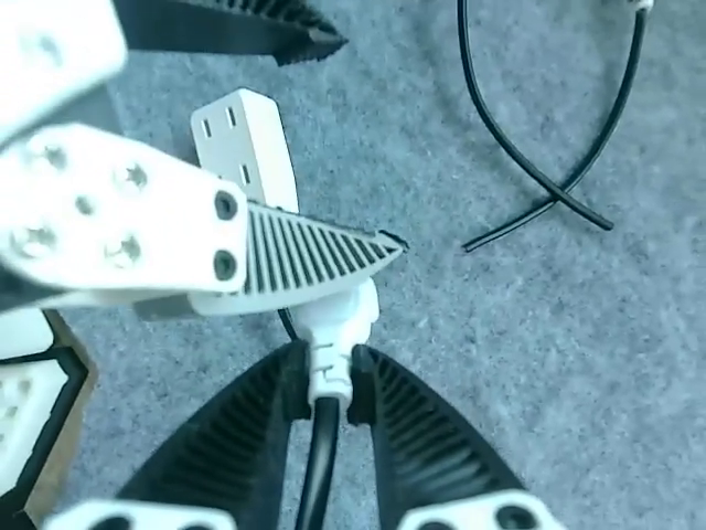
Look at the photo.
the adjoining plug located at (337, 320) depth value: 12.5 cm.
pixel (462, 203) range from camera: 20.8 cm.
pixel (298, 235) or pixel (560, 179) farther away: Pixel (560, 179).
